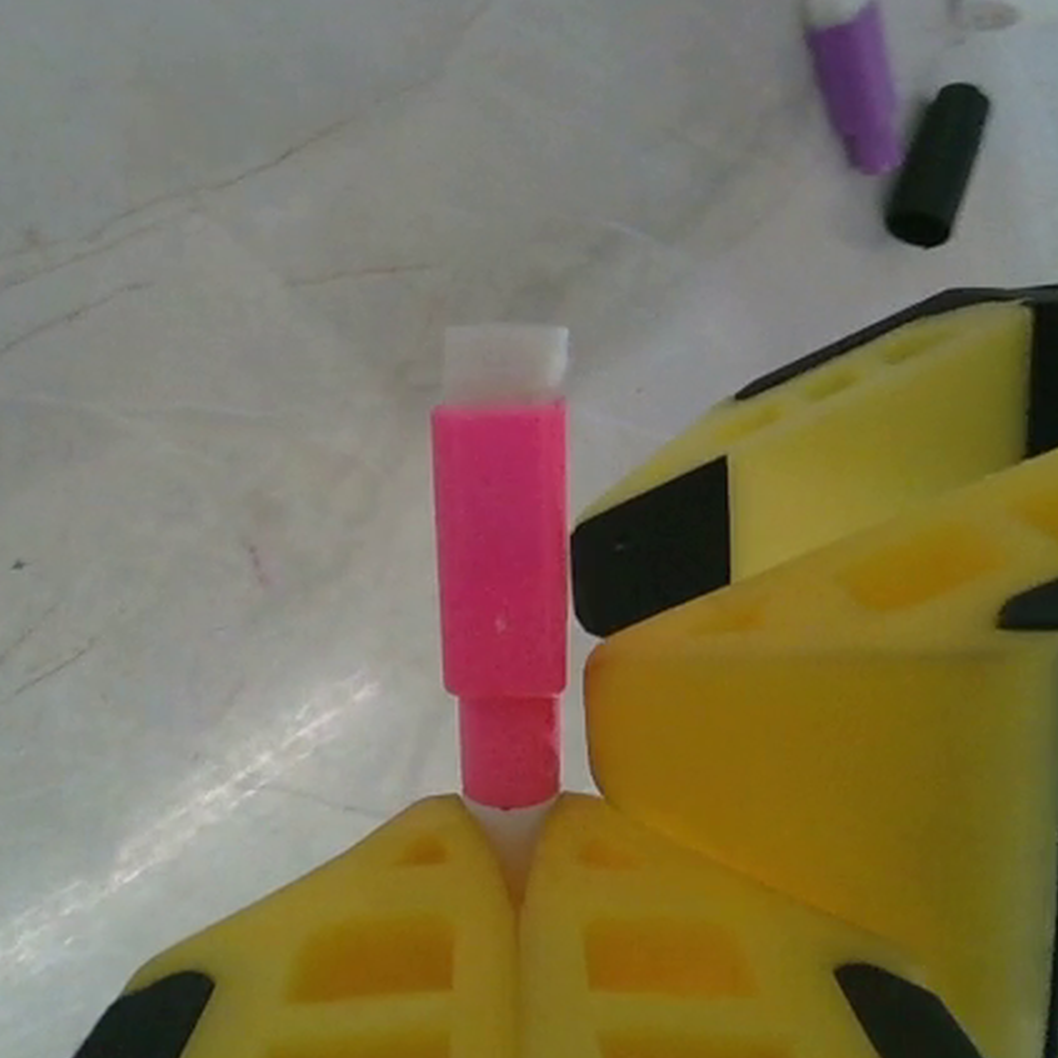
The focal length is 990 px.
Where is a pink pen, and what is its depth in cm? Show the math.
Position in the image: (508, 749)
Edge pixels: (441, 604), (566, 604)
Apparent size = 566 - 441 = 125 px
Actual size: about 1.0 cm
Depth = focal length * actual size / apparent size = 990 * 1.0 / 125 = 7.9 cm
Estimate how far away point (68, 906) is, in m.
0.13
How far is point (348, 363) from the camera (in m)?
0.14
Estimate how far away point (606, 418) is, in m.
0.18
